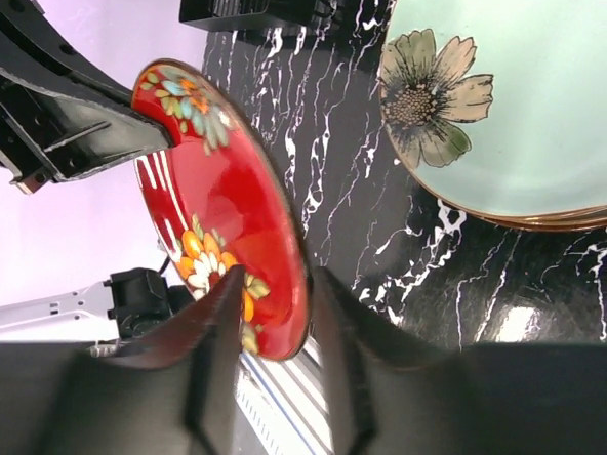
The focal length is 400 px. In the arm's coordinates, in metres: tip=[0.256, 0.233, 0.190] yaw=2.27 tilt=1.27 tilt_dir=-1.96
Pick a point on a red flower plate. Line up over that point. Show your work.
Red flower plate: at (215, 201)
Spot straight below the gripper: (297, 273)
Error right in the picture ≈ -0.071 m
Error up in the picture ≈ 0.040 m
Picture right, in the arm's axes = (cos(yaw), sin(yaw)) = (cos(2.27), sin(2.27)) = (-0.644, 0.765)
Picture up, in the arm's axes = (-sin(yaw), cos(yaw)) = (-0.765, -0.644)
Move = error right × picture right + error up × picture up = -0.071 × (-0.644, 0.765) + 0.040 × (-0.765, -0.644) = (0.015, -0.080) m
Goal = tip + move = (0.256, 0.233) + (0.015, -0.080) = (0.271, 0.153) m
Distance to move = √(0.015² + (-0.080)²) = 0.081 m
Lined up to begin with (within 0.02 m)? 0.081 ≥ 0.02, so no
